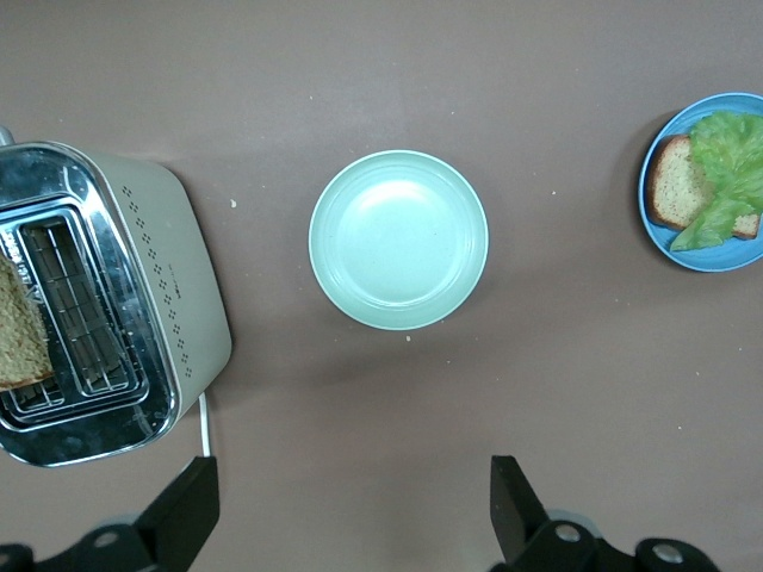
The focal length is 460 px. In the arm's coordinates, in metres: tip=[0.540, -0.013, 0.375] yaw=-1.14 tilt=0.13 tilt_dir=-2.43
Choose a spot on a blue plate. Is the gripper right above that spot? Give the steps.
Blue plate: at (398, 225)
Going straight down, the gripper lands at: (364, 277)
Error right in the picture ≈ 0.040 m
Error up in the picture ≈ 0.059 m
Picture right, in the arm's axes = (cos(yaw), sin(yaw)) = (cos(-1.14), sin(-1.14)) = (0.418, -0.909)
Picture up, in the arm's axes = (-sin(yaw), cos(yaw)) = (0.909, 0.418)
Move = error right × picture right + error up × picture up = 0.040 × (0.418, -0.909) + 0.059 × (0.909, 0.418) = (0.070, -0.012) m
New position = tip + move = (0.540, -0.013) + (0.070, -0.012) = (0.610, -0.025) m
Length of the move = √(0.070² + (-0.012)²) = 0.071 m
Lined up (within 0.02 m)? 0.071 ≥ 0.02, so no
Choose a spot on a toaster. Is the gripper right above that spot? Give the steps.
Toaster: at (101, 238)
Going straight down, the gripper lands at: (364, 277)
Error right in the picture ≈ -0.192 m
Error up in the picture ≈ 0.066 m
Picture right, in the arm's axes = (cos(yaw), sin(yaw)) = (cos(-1.14), sin(-1.14)) = (0.418, -0.909)
Picture up, in the arm's axes = (-sin(yaw), cos(yaw)) = (0.909, 0.418)
Move = error right × picture right + error up × picture up = -0.192 × (0.418, -0.909) + 0.066 × (0.909, 0.418) = (-0.020, 0.202) m
New position = tip + move = (0.540, -0.013) + (-0.020, 0.202) = (0.520, 0.189) m
Length of the move = √((-0.020)² + 0.202²) = 0.203 m
Lined up (within 0.02 m)? 0.203 ≥ 0.02, so no
